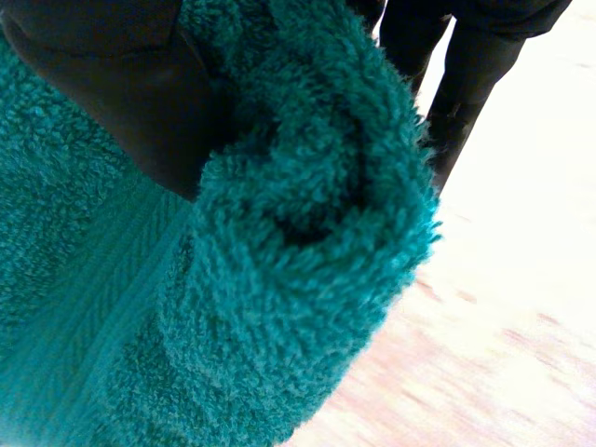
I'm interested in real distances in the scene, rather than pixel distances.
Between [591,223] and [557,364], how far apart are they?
21.3 cm

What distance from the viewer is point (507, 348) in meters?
0.47

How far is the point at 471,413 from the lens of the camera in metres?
0.44

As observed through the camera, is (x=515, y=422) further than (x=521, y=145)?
No

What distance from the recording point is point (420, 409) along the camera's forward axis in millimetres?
447

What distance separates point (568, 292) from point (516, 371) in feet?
0.44

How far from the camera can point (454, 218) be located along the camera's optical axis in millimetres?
538

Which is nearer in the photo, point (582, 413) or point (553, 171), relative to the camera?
point (582, 413)

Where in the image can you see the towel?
(280,260)

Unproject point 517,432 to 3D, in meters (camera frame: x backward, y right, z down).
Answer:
(-0.433, 0.265, 0.253)

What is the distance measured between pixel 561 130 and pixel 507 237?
0.22 metres

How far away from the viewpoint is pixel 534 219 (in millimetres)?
533

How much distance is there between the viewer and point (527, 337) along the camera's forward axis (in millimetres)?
473

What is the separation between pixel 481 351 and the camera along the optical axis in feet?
1.54

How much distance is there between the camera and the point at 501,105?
610 millimetres

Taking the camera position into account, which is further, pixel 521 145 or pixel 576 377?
pixel 521 145

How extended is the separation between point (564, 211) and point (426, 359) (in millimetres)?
306

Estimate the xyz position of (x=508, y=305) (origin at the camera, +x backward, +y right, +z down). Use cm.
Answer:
(-48.8, 28.7, 11.5)
